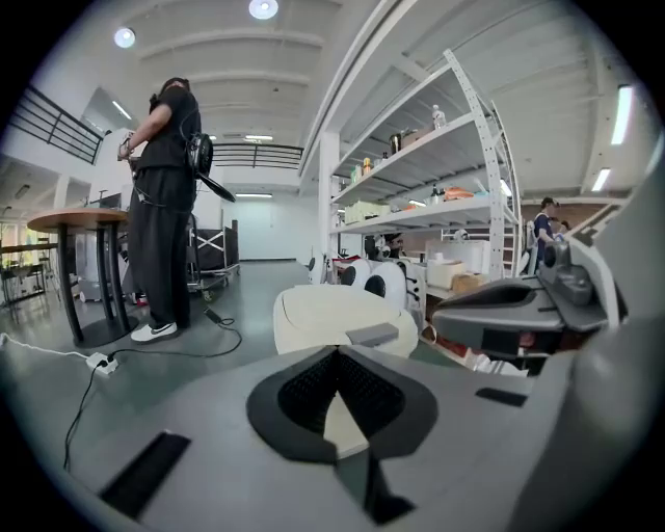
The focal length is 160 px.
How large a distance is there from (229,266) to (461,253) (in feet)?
8.661

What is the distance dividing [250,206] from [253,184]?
0.883 m

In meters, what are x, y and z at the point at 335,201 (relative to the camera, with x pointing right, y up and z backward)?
(0.008, 0.852, -1.919)

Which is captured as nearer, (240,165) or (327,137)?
(327,137)

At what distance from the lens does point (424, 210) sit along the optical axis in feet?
2.477

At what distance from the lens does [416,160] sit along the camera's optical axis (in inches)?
35.53

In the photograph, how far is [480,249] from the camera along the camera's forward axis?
2.394 feet

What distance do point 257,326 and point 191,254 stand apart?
3.063ft

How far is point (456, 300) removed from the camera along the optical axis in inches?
4.94

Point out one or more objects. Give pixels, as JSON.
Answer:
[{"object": "bin", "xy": [333, 312]}]

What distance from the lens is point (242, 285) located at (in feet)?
6.156

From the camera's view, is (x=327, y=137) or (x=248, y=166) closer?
(x=327, y=137)

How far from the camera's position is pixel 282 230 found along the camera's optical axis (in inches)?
189.05

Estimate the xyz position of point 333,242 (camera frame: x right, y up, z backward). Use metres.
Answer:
(-0.021, 0.359, -2.235)

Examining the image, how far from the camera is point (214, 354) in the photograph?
579 mm

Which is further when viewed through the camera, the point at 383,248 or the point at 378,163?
the point at 383,248

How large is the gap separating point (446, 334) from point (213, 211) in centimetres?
318.5

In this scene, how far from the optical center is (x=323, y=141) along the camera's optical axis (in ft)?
6.516
